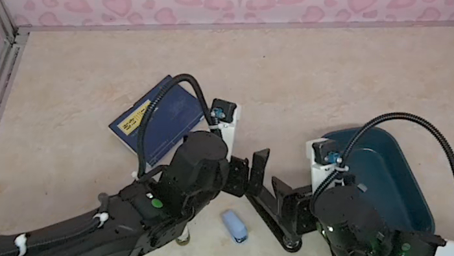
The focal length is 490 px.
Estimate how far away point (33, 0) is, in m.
1.21
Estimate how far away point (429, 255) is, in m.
0.58
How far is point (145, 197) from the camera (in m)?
0.62
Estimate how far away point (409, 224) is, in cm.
89.2
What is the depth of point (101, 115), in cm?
107.0
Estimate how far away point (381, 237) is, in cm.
60.5
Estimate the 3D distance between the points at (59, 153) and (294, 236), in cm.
50.4
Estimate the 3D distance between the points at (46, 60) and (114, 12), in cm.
20.7
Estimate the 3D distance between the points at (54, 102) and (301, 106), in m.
0.56
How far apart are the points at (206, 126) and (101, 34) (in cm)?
38.9
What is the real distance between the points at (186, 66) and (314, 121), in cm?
32.1
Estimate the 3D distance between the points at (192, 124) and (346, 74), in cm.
38.6
